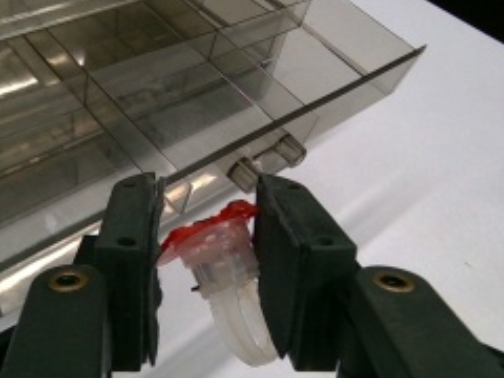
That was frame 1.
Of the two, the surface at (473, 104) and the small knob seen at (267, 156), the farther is the surface at (473, 104).
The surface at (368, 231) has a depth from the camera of 28 cm.
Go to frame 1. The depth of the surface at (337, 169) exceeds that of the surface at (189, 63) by 9 cm.
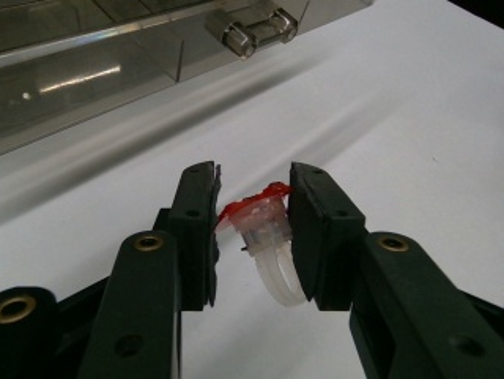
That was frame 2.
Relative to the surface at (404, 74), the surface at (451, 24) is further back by 9 cm.
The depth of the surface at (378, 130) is 25 cm.
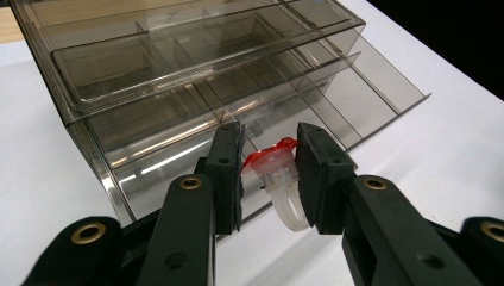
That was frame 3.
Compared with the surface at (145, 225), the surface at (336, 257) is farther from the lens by 14 cm.
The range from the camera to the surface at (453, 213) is 26 cm.
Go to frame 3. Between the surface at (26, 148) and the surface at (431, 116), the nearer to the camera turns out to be the surface at (26, 148).
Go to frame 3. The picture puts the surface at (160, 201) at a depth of 21 cm.
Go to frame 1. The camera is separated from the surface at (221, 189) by 17 cm.
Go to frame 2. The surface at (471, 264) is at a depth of 20 cm.
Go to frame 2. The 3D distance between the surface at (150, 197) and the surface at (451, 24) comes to 39 cm.
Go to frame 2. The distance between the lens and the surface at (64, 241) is 15 cm.
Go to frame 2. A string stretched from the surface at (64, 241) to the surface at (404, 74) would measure 29 cm.
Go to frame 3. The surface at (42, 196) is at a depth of 19 cm.
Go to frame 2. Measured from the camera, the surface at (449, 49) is 35 cm away.
